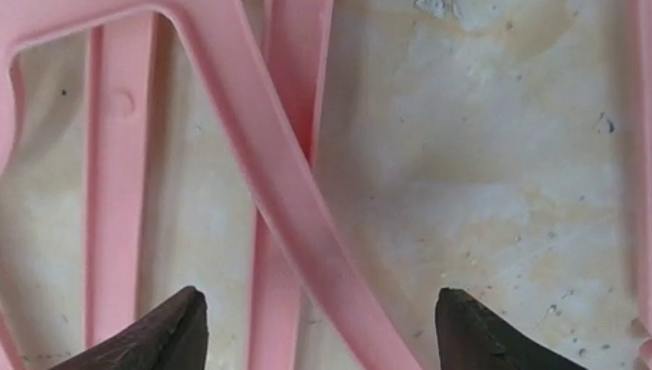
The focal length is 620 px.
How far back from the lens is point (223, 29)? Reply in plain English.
The camera is separated from point (223, 29) by 5.7in.

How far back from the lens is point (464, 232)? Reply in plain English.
The camera is separated from point (464, 232) by 7.1in.

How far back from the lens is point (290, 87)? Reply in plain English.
The camera is separated from point (290, 87) by 6.2in.

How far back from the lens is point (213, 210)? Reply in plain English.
The camera is separated from point (213, 210) by 7.1in.

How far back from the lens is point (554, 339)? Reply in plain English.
The camera is separated from point (554, 339) by 7.7in.

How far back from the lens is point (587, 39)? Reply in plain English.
The camera is separated from point (587, 39) by 6.2in.

